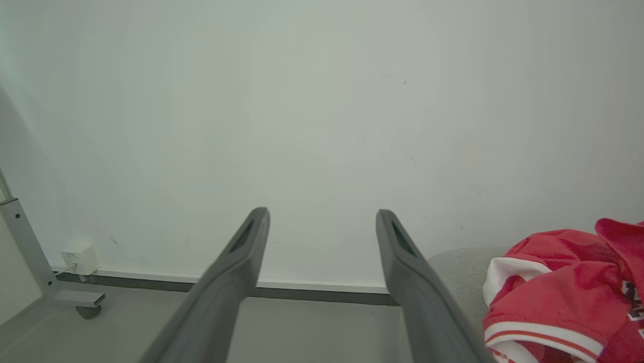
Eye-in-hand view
(1) Which one is more distant from the lens: the spot at [145, 186] or the spot at [552, 182]?
Solution: The farther one is the spot at [145, 186].
(2) Who's farther from the camera here, the spot at [291, 63] or the spot at [46, 101]?
Solution: The spot at [46, 101], by depth.
(3) depth from camera for the spot at [269, 312]
Solution: Approximately 30.4 inches.
(4) How far do you reckon the spot at [147, 78] is from the spot at [367, 70]?
Solution: Best guess: 20.7 inches.
(5) Give the depth of the spot at [147, 78] relative to the camera.
Solution: The spot at [147, 78] sits about 26.1 inches away.
(6) What depth would a depth sensor at the camera report for the spot at [367, 70]?
Solution: Somewhere near 22.8 inches.
(7) Any idea how far the spot at [46, 101] is from the spot at [552, 182]?
Solution: About 51.3 inches, straight-line.
